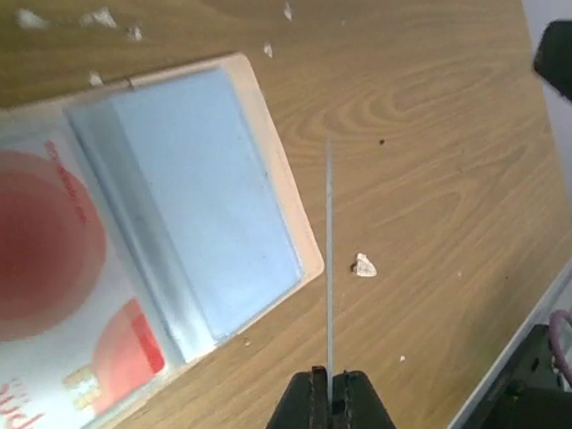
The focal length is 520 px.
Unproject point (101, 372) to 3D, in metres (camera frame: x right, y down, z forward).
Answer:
(-0.058, 0.050, 0.168)

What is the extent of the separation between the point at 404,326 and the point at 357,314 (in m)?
0.043

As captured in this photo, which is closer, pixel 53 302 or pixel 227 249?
pixel 53 302

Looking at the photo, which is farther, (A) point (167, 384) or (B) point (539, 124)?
(B) point (539, 124)

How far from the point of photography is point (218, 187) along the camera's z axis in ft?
0.685

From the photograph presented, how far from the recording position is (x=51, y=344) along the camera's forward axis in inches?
6.28

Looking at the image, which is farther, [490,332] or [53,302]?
[490,332]

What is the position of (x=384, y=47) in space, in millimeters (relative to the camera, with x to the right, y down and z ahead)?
(59, -100, 309)

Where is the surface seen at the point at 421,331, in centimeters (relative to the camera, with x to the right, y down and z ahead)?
(8.1, 7.0, 30.5)

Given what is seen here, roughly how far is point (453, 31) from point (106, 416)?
1.103ft

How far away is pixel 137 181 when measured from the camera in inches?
7.35

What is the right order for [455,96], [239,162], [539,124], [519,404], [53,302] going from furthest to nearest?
[539,124], [455,96], [519,404], [239,162], [53,302]

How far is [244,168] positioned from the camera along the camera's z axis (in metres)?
0.220

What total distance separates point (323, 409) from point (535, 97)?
0.482 m

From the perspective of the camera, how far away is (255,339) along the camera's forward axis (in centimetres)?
22.0

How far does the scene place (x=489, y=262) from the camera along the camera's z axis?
1.230 feet

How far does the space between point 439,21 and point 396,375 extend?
242mm

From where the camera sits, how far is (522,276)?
41.4 cm

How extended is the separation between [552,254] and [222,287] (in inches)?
14.94

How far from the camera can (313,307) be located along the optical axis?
0.246m

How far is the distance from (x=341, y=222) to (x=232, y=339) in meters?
0.086

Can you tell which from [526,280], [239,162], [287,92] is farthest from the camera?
[526,280]

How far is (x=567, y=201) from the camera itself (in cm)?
50.6
